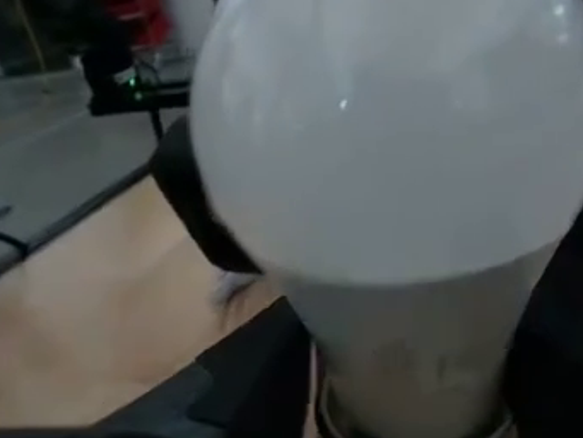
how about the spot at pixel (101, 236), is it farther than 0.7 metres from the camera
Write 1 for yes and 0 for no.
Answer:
0
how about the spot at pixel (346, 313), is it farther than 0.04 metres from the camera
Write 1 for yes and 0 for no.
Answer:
1
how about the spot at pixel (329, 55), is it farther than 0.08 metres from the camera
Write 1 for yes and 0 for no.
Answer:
0
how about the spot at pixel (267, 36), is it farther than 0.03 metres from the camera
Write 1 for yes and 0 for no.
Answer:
1
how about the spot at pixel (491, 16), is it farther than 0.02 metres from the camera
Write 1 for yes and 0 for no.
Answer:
1
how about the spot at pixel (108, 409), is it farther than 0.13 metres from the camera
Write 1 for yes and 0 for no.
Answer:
1
